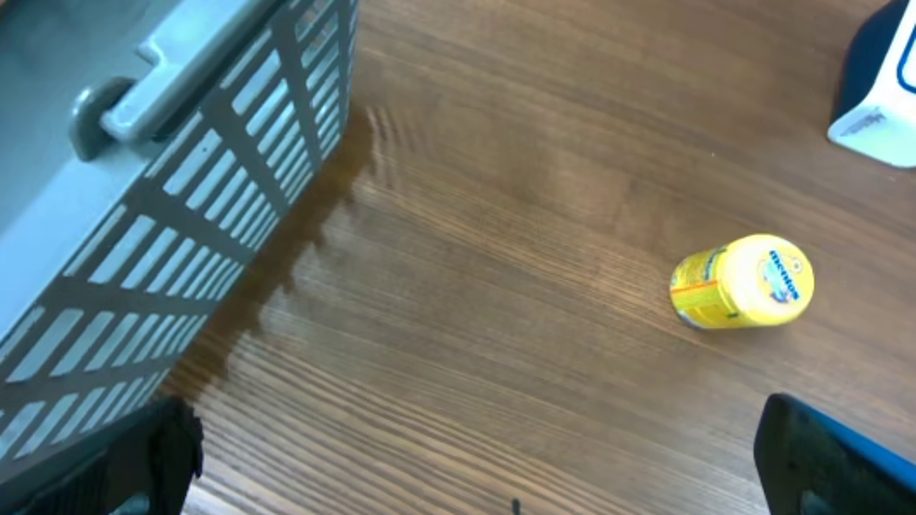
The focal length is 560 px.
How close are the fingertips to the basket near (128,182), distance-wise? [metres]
roughly 0.098 metres
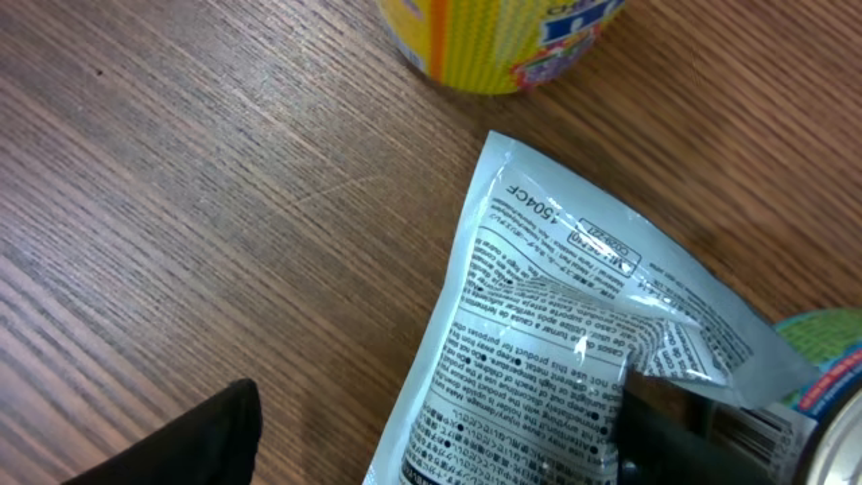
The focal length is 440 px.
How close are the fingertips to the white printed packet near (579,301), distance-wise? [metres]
roughly 0.040 metres
